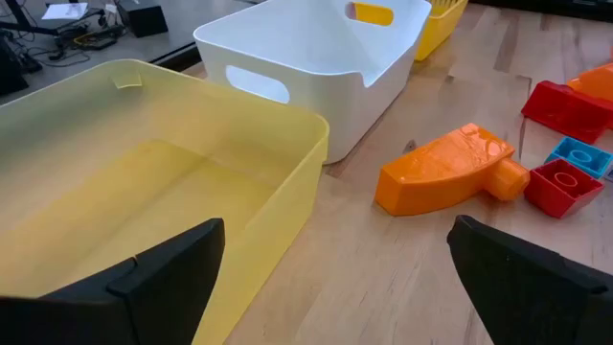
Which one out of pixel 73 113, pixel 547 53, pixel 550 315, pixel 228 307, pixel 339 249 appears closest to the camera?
pixel 550 315

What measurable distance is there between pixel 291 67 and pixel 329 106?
0.117ft

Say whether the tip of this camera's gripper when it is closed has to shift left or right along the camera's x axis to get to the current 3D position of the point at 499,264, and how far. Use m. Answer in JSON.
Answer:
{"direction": "right", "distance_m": 0.040}

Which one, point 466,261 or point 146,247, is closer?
point 466,261

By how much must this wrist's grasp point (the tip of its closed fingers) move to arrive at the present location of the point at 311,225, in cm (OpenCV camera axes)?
(-0.8, 1.4, 9.2)

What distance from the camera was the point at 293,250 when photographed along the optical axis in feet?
0.619

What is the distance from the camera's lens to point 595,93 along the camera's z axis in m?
0.288

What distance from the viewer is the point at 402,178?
0.636 feet

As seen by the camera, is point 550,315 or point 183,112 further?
point 183,112

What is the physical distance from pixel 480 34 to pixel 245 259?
47.6 centimetres

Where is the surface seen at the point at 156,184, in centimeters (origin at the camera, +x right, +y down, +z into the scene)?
(-11.3, 0.7, 22.9)

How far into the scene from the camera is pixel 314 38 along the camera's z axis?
13.70 inches

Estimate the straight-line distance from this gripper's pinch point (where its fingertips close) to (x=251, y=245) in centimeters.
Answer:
4.8

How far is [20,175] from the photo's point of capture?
20.9 cm

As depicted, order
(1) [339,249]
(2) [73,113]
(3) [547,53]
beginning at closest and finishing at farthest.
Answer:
(1) [339,249] → (2) [73,113] → (3) [547,53]

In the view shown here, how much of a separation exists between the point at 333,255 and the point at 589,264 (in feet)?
0.497

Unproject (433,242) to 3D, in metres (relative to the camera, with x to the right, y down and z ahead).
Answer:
(0.077, 0.042, 0.193)

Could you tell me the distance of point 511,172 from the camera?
8.07 inches

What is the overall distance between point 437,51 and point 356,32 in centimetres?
13.3

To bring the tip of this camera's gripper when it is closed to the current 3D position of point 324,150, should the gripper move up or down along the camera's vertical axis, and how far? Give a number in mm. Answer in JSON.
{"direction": "up", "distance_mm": 33}

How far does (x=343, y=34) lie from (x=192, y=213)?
25.1 centimetres

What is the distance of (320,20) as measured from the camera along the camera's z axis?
1.118ft

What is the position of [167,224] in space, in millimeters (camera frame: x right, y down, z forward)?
(-93, 32, 203)

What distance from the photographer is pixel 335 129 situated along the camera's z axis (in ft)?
0.734

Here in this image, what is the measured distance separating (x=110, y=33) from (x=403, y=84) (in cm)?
42.0

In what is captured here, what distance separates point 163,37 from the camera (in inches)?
16.77

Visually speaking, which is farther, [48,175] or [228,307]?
[48,175]
